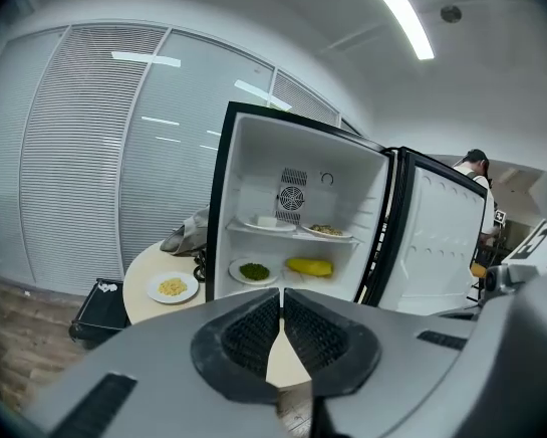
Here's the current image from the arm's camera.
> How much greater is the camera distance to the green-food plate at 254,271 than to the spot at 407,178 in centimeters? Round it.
18
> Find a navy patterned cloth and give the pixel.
Not in this picture
